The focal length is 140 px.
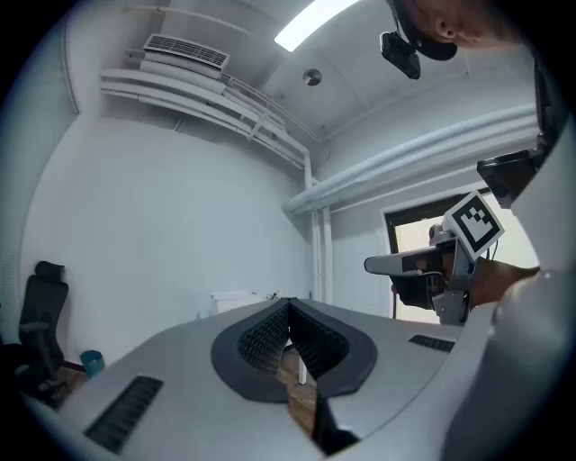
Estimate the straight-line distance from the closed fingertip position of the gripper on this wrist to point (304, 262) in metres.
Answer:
2.018

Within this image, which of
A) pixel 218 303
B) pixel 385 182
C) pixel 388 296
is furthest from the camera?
pixel 385 182

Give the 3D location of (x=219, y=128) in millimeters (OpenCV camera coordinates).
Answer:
(-956, -1442, 1504)

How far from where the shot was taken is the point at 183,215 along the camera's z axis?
1116mm

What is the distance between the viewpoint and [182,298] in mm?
968

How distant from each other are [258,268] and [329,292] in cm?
90.1

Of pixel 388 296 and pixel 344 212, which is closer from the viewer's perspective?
pixel 388 296

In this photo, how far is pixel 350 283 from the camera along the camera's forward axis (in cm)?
154.0

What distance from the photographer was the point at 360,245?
1.549 meters

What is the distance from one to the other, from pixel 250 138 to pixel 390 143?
1.738m

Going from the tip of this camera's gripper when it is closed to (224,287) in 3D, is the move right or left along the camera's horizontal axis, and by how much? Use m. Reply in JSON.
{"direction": "left", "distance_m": 0.650}

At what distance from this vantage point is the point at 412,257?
0.127 m

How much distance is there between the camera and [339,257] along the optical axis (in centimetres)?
171.4

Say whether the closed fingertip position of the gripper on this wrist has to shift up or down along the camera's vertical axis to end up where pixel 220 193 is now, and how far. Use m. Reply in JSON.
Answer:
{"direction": "up", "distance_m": 0.488}

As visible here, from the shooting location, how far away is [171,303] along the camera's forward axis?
0.895 meters

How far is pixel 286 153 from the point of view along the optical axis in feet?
5.934

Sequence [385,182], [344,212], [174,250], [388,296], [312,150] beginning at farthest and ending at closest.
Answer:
[312,150]
[344,212]
[385,182]
[388,296]
[174,250]

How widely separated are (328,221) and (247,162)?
136.8 centimetres

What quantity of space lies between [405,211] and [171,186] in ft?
8.425

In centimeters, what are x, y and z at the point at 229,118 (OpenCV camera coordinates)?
(-66.5, -130.4, 122.4)

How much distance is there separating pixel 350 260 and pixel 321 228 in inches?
22.65

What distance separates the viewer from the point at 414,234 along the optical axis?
4.172 feet

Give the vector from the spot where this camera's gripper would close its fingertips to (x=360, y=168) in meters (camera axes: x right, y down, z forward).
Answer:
(0.672, -0.645, 1.012)

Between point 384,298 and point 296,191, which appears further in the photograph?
point 296,191

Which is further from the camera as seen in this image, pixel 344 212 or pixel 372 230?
pixel 344 212

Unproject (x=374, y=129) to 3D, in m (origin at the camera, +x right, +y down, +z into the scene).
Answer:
(1.188, -1.405, 1.410)

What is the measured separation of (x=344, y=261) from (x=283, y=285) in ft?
2.818
